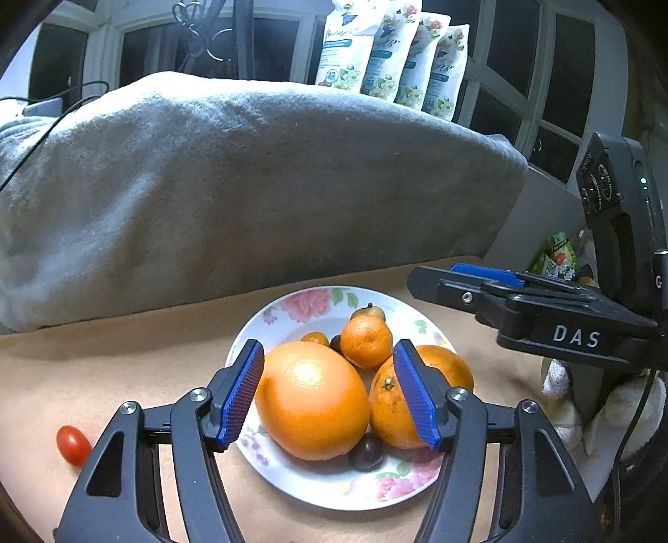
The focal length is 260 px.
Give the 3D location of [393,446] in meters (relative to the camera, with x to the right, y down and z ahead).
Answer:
(0.040, 0.105, 0.132)

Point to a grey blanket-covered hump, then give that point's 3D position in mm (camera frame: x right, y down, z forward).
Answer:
(251,184), at (-52, -63, 159)

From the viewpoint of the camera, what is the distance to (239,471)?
125 mm

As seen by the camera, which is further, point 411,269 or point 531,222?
point 531,222

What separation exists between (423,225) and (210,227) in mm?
215

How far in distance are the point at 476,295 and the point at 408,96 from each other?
0.391 m

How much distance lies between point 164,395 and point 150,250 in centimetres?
10.7

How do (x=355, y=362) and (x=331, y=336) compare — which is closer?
(x=355, y=362)

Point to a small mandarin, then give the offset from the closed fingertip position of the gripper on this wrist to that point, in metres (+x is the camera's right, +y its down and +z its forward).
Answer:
(366, 341), offset (0.025, 0.007, 0.034)

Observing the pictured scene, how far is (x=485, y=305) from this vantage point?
10.2 cm

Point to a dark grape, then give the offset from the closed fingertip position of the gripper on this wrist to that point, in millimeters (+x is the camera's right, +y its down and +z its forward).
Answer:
(366, 451), offset (23, 71, -1)

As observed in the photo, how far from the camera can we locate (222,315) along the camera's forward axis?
0.202m

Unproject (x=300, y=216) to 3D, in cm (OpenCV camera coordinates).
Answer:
(-2.2, -4.8, 19.5)

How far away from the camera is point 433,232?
0.282 metres

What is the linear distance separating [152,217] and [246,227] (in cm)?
7.0

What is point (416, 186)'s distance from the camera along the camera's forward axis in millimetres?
226

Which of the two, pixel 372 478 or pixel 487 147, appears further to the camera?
pixel 487 147

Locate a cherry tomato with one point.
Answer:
(74, 445)

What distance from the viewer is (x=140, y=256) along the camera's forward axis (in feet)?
0.471

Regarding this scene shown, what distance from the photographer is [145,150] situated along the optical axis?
0.114 metres

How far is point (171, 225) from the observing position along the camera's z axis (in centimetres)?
14.5

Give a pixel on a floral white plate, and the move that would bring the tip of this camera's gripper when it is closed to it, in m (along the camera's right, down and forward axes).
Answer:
[322, 489], offset (-0.004, 0.085, -0.021)
